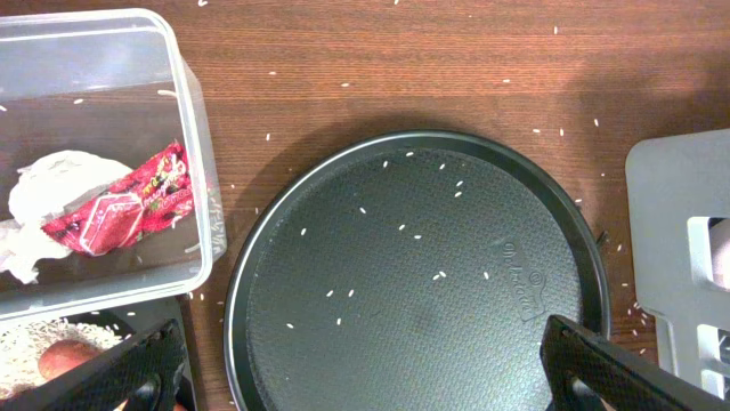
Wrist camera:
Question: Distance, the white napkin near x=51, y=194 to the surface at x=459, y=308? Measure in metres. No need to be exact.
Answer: 0.37

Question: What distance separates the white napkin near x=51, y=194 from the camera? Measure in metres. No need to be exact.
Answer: 0.30

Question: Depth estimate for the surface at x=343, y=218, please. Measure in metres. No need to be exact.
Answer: 0.35

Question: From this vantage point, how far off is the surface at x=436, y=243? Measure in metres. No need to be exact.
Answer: 0.36

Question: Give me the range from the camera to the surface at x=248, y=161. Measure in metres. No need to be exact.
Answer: 0.34

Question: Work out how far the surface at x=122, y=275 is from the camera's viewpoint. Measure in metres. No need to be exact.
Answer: 0.32

